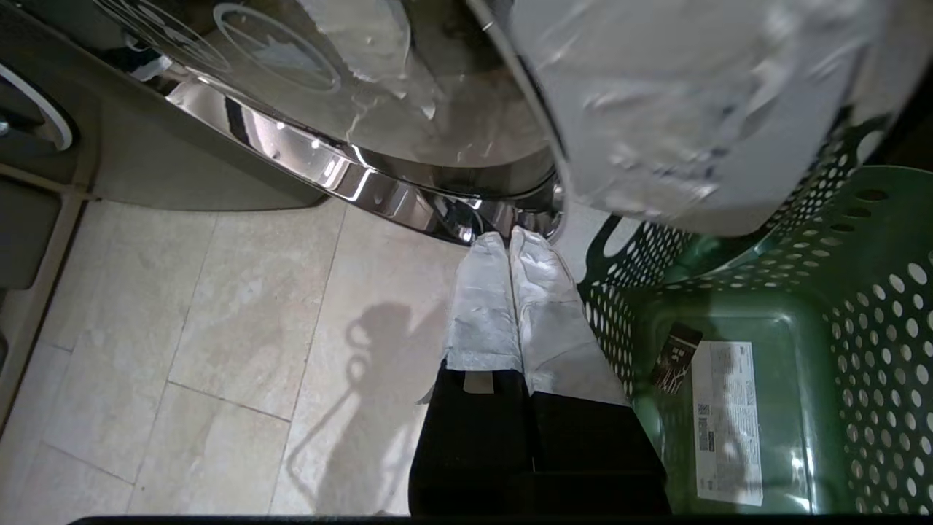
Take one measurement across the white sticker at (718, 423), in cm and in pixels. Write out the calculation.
True size ≈ 7.3 cm
Edges: (695, 425), (757, 422)
Apparent size = √((757 − 695)² + (425 − 422)²) = 62 px
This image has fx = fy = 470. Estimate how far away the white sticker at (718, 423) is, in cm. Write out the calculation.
Distance = focal length × true size / apparent size = 470 × 7.3 / 62 = 55.3 cm
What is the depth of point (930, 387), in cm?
37.0
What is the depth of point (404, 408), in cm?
75.1
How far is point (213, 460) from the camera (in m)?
0.871
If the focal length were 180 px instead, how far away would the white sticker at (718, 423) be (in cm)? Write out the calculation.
Distance = focal length × true size / apparent size = 180 × 7.3 / 62 = 21.2 cm
